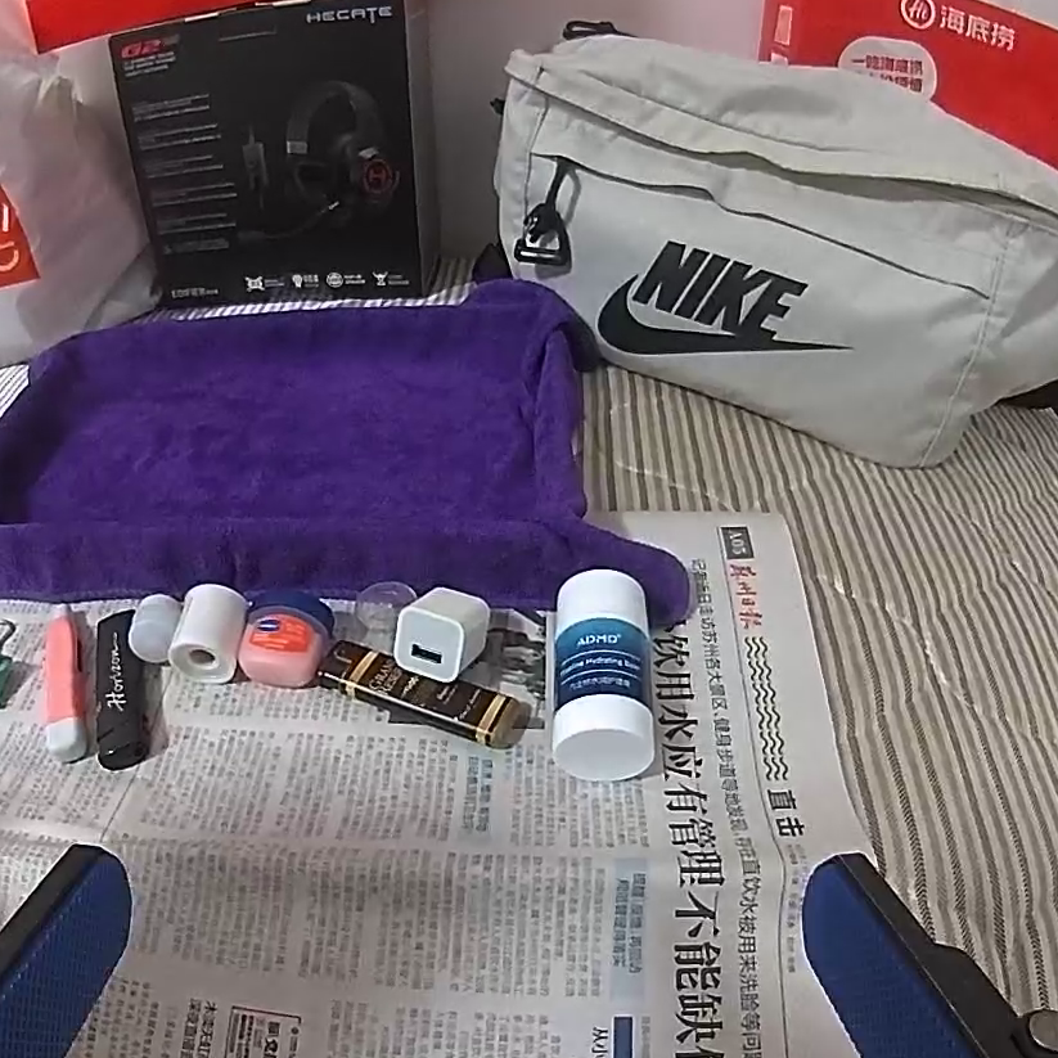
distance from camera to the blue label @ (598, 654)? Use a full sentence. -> The estimated depth of the blue label @ (598, 654) from the camera is 10.9 inches.
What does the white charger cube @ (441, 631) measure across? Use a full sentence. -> The estimated width of the white charger cube @ (441, 631) is 1.3 inches.
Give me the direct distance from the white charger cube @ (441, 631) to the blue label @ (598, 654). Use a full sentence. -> The actual distance between the white charger cube @ (441, 631) and the blue label @ (598, 654) is close to 2.4 inches.
